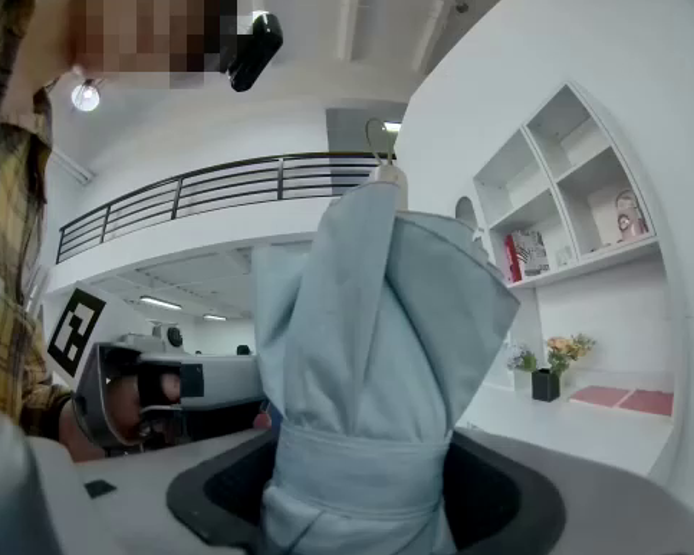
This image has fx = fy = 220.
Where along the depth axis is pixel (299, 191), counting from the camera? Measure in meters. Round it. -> 2.8
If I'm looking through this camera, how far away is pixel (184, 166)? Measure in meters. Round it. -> 2.8
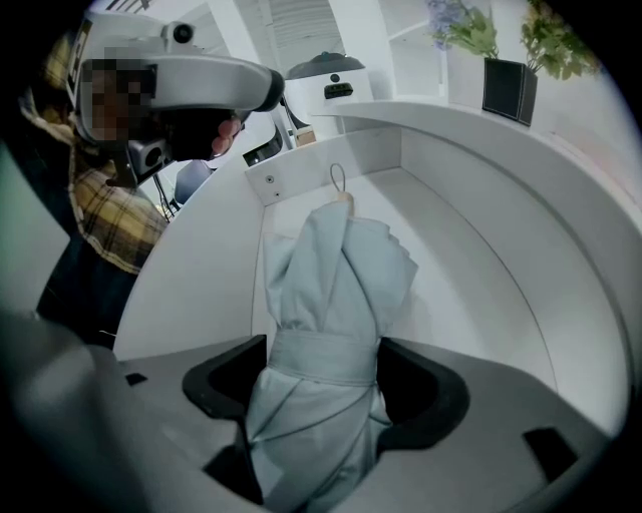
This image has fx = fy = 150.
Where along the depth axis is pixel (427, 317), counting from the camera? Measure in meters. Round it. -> 0.1
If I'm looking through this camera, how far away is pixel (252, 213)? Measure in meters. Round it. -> 0.2
